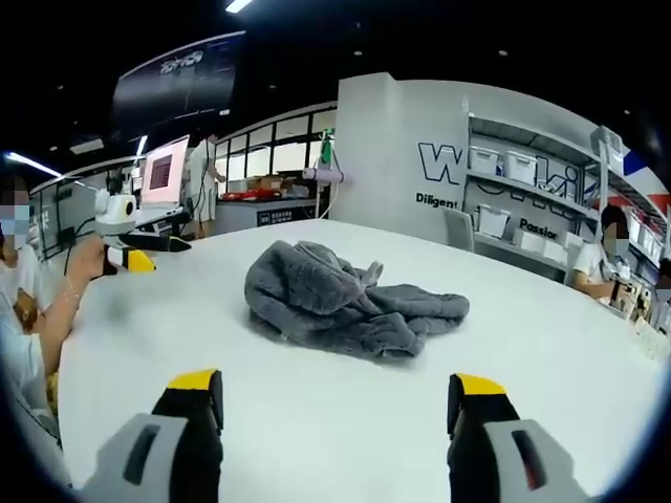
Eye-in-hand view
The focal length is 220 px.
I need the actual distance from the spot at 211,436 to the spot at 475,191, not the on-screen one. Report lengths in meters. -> About 2.641 meters, straight-line.
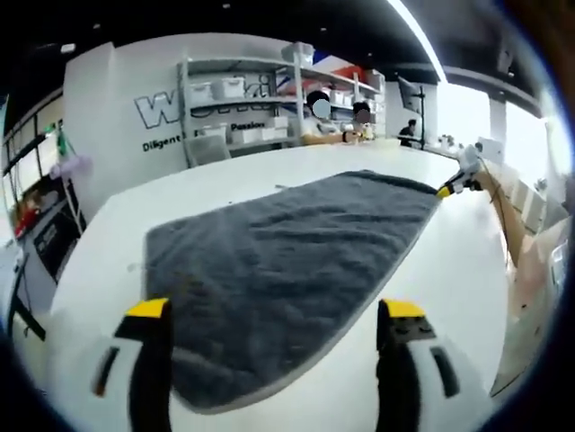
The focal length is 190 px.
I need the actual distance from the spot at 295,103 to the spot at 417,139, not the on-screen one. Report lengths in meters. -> About 2.061 meters, straight-line.
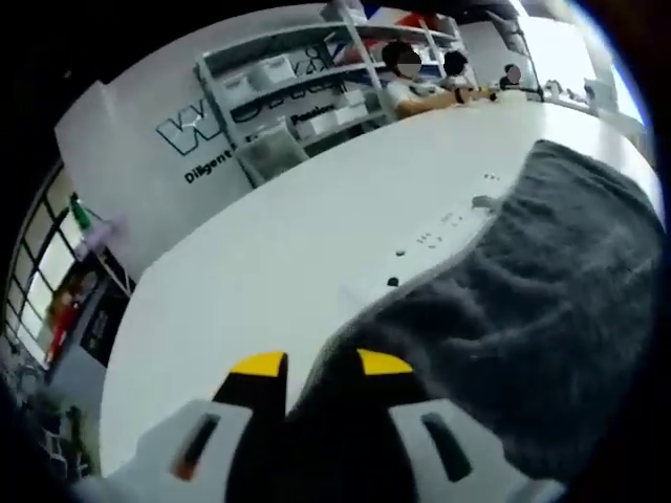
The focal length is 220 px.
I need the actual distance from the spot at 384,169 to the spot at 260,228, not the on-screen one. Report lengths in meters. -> About 0.245 meters, straight-line.
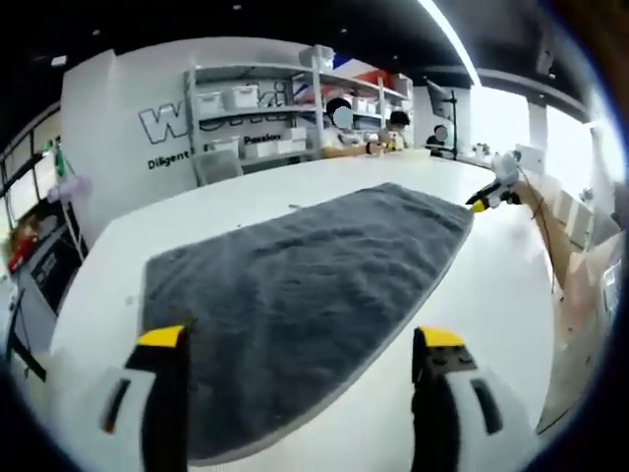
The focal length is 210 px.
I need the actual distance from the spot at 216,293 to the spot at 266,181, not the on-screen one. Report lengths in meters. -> About 0.617 meters, straight-line.
